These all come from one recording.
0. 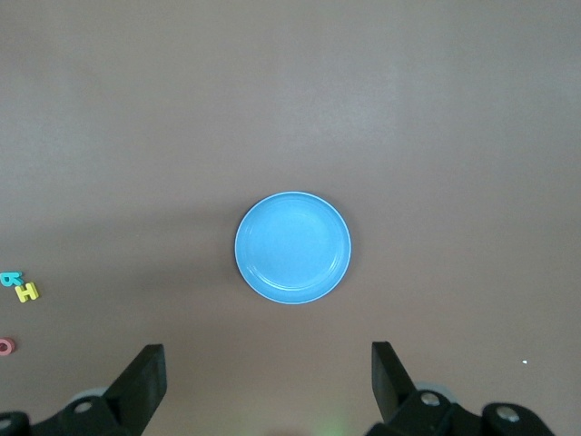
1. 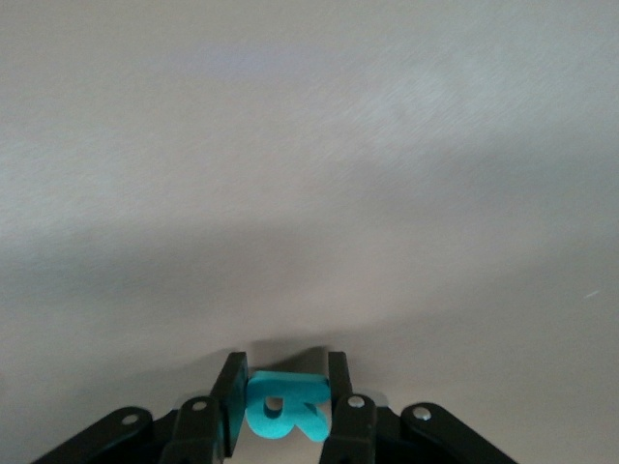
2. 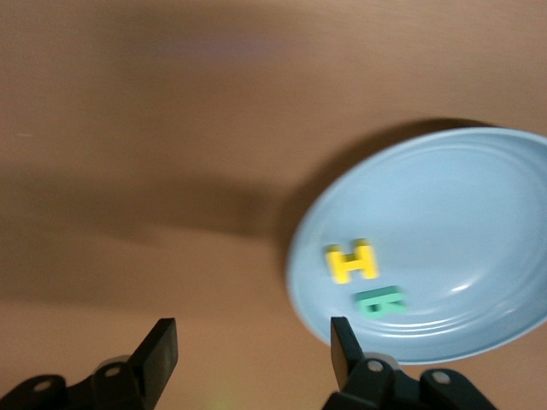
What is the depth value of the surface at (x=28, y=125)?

Around 195 millimeters

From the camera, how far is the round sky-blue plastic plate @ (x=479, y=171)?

Around 201 millimeters

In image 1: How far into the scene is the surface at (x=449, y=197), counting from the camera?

Around 163 millimeters

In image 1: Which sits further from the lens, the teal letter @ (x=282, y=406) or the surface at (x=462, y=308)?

The surface at (x=462, y=308)

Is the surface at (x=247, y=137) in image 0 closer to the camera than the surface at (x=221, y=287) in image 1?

No

